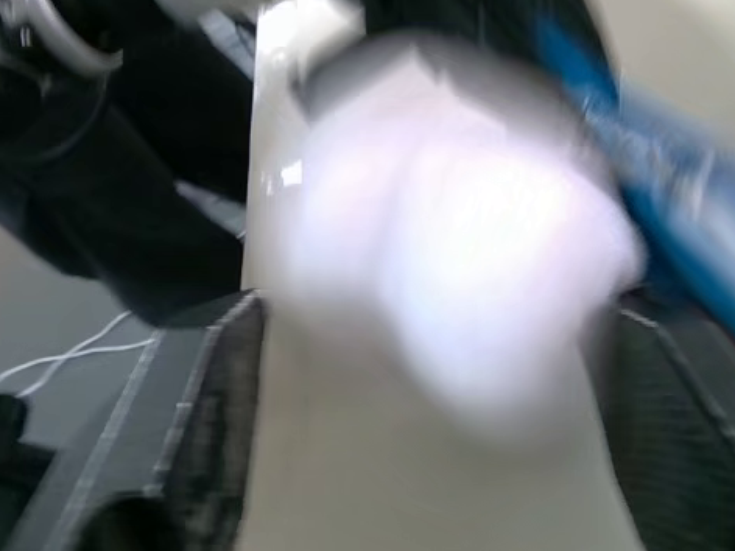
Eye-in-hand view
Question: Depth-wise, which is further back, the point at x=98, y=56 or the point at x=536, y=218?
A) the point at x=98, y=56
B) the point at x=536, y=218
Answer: A)

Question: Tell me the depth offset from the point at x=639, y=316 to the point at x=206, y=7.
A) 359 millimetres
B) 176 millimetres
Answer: B)

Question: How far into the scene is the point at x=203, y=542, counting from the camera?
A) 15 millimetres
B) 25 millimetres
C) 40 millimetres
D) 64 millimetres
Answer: D)

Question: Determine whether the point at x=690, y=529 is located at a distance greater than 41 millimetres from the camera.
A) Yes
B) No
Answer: A)

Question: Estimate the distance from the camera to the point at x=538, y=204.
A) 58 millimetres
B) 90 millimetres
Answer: B)

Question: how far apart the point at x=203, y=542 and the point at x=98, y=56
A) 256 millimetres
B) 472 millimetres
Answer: A)

